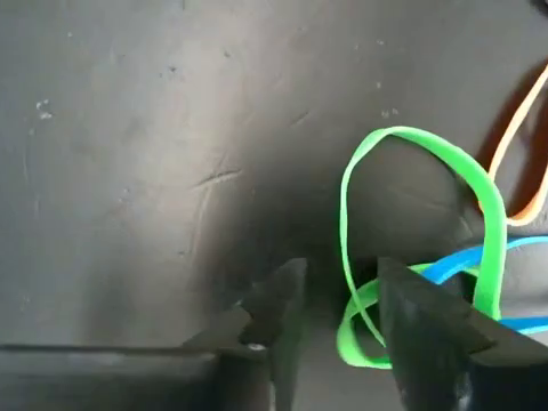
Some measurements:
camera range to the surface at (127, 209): 9.6 cm
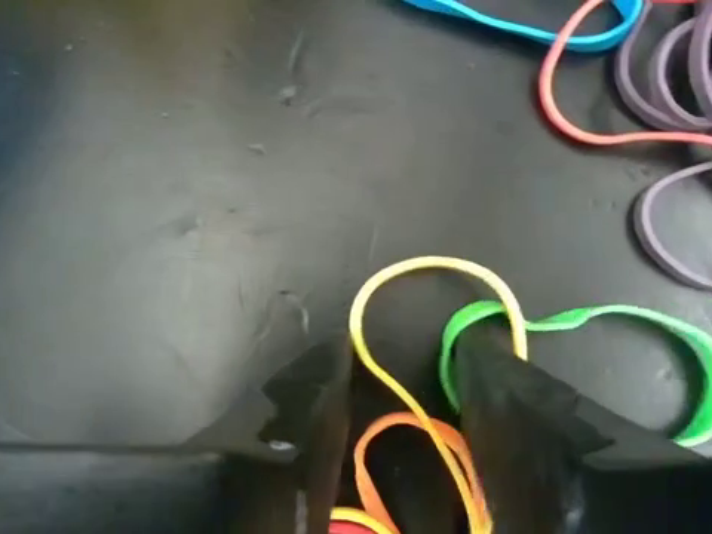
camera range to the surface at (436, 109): 11.9 cm
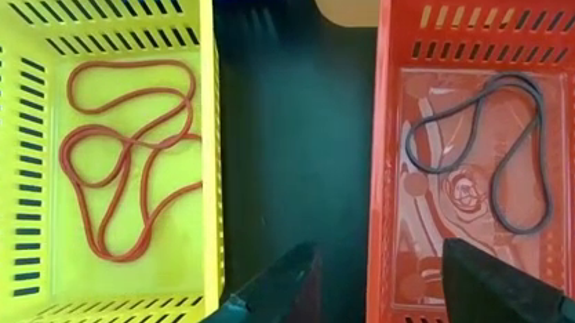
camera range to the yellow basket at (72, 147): 24.4 cm
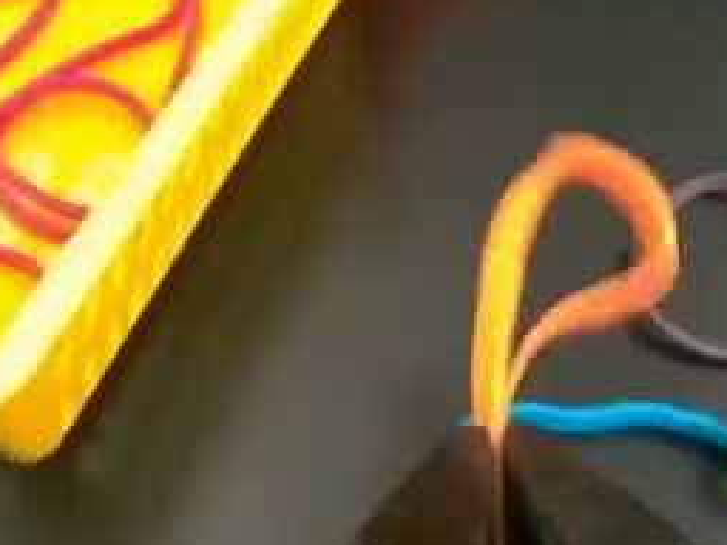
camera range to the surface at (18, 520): 14.3 cm
